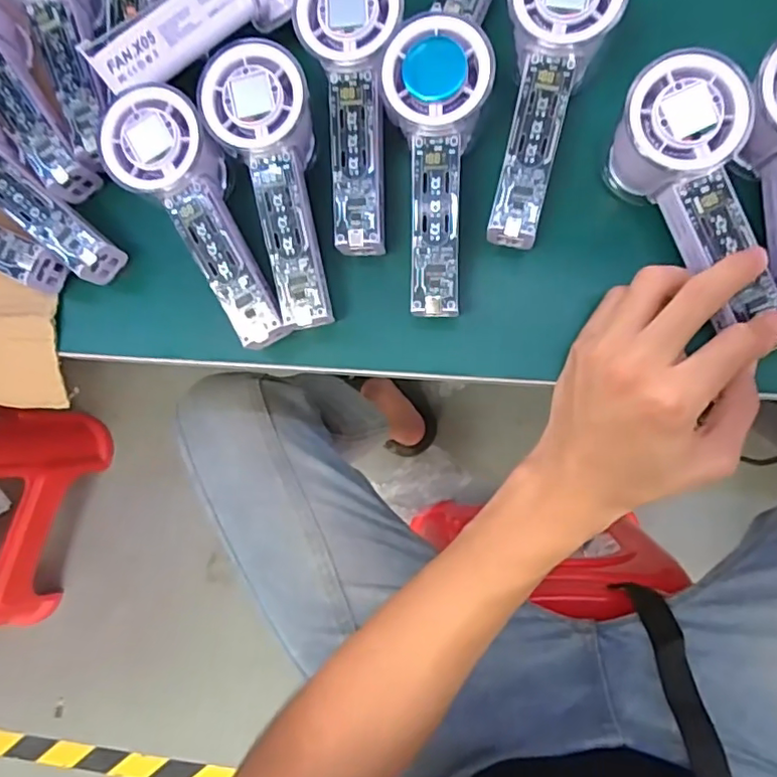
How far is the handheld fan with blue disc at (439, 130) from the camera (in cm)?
32.4
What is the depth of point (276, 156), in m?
0.32
